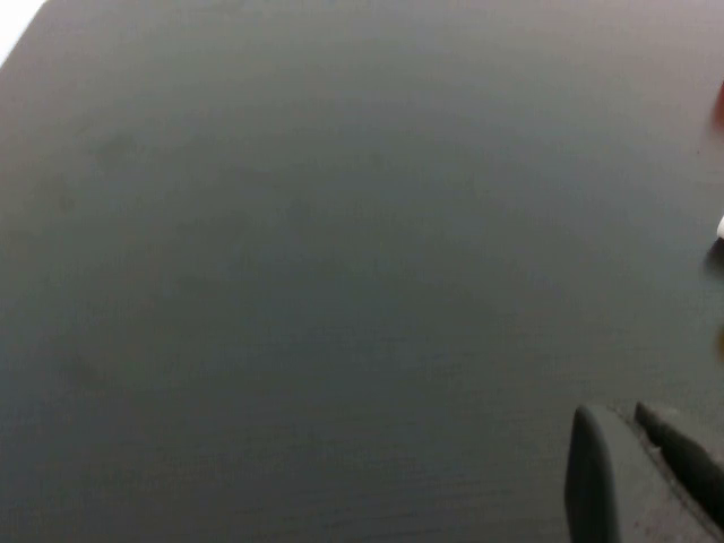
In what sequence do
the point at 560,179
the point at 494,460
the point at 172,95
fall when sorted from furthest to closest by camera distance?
the point at 172,95 > the point at 560,179 > the point at 494,460

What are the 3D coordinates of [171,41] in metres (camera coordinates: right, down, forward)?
(-0.124, -0.153, 0.447)

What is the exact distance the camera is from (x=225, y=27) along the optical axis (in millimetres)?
470

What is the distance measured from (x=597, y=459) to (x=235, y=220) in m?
0.221

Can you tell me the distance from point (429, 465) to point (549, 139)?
22.0cm

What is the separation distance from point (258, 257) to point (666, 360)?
155mm

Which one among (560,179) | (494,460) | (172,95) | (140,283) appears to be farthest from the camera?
(172,95)

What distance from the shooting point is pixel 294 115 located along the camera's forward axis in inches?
14.75

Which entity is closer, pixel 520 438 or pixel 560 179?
pixel 520 438

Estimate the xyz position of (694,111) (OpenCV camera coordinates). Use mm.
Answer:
(187, -95, 395)

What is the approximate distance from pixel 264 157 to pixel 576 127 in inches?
6.67

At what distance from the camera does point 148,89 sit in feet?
1.284

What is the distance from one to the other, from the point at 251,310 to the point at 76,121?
17.8 cm

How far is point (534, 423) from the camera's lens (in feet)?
0.706

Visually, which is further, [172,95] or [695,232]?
[172,95]

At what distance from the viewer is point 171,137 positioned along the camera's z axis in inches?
13.75

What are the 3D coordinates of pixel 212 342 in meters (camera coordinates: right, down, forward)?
(-0.053, 0.022, 0.238)

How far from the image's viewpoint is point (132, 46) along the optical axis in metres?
0.438

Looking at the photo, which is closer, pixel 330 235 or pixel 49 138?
pixel 330 235

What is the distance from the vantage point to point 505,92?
40.8 cm

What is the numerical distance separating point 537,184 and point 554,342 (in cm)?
10.8

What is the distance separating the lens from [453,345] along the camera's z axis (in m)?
0.240

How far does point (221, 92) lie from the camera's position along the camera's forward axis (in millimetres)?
394
